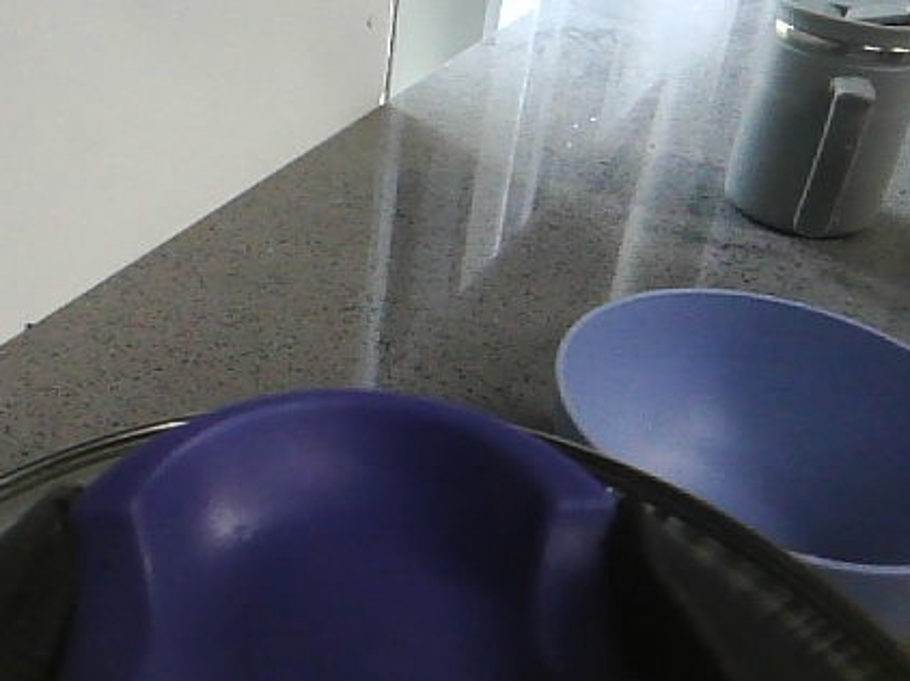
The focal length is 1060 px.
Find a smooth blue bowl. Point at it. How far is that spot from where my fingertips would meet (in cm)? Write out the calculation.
Where the fingertips would meet: pixel (342, 568), depth ≈ 11.6 cm
Smooth blue bowl: pixel (337, 621), depth ≈ 10.9 cm
Ahead = object depth − fingertip depth = 10.9 − 11.6 = -0.7 cm
Right of the fingertips ≈ 0.0 cm
Down from the fingertips ≈ 0.3 cm
Total distance = √(ahead² + right² + down²) = √((-0.7)² + 0.0² + 0.3²) = 0.8 cm
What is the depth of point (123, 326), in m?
0.473
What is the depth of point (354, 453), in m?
0.122
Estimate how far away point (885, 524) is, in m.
0.363
